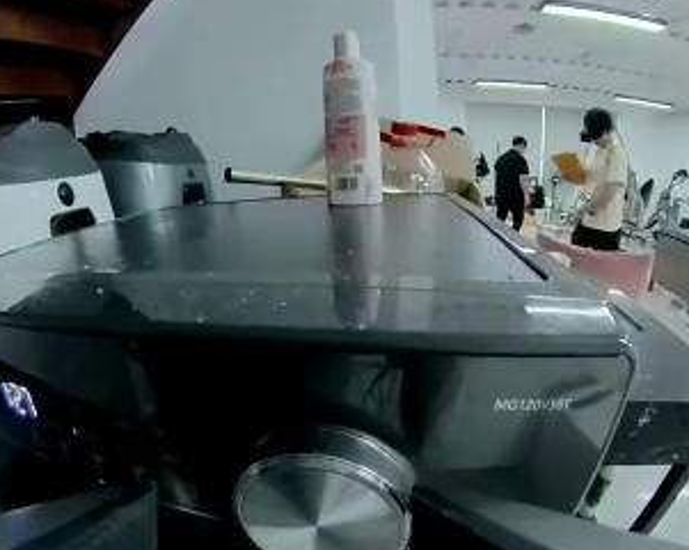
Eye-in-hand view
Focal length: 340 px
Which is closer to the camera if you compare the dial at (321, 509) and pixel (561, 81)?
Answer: dial at (321, 509)
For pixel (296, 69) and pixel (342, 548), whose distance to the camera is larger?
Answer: pixel (296, 69)
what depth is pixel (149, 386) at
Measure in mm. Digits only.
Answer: 114
